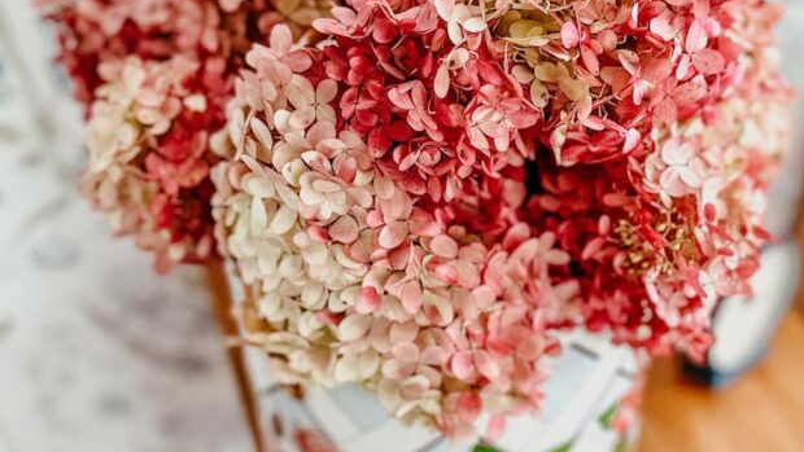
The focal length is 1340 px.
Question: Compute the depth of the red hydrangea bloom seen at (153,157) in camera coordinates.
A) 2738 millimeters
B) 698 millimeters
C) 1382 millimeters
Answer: B

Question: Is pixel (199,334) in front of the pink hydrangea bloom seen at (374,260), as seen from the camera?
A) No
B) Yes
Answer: A

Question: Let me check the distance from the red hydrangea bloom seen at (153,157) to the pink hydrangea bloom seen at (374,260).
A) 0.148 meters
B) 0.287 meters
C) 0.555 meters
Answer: A

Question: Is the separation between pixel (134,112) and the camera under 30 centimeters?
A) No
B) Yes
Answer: A

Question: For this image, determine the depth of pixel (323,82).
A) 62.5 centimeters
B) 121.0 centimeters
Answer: A

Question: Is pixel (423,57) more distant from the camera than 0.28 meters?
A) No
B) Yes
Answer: B

